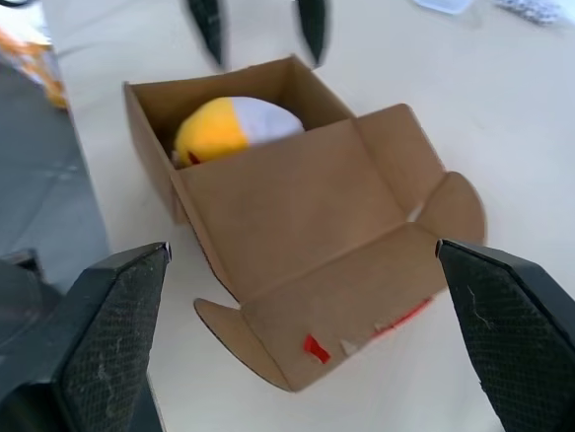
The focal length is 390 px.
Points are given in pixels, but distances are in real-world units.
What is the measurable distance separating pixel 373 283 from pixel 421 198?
82 mm

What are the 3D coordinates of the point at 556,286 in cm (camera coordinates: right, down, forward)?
(4.9, 1.3, 6.9)

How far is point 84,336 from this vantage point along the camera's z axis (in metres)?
0.058

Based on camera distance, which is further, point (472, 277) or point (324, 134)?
point (324, 134)

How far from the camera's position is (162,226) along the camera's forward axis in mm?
279

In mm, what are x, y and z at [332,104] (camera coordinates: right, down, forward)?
(37, -91, 316)

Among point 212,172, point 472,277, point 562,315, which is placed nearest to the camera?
point 562,315

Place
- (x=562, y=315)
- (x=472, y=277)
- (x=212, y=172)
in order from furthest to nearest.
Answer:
(x=212, y=172) → (x=472, y=277) → (x=562, y=315)

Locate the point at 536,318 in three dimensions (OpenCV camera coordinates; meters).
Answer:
(0.042, 0.017, 0.064)

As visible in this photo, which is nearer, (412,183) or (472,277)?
(472,277)

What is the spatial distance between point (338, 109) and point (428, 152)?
79 millimetres

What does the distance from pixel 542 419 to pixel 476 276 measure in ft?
0.096

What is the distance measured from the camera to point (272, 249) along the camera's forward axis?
0.837ft

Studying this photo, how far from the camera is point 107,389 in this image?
0.211 feet

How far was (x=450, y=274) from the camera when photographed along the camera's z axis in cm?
9.6

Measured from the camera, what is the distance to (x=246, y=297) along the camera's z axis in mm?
240

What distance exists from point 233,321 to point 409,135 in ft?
0.620

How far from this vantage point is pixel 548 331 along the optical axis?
0.201 ft

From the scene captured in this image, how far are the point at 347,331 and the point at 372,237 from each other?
0.085 metres

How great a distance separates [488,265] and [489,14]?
682 millimetres

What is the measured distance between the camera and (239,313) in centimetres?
23.3

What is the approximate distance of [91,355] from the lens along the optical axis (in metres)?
0.060
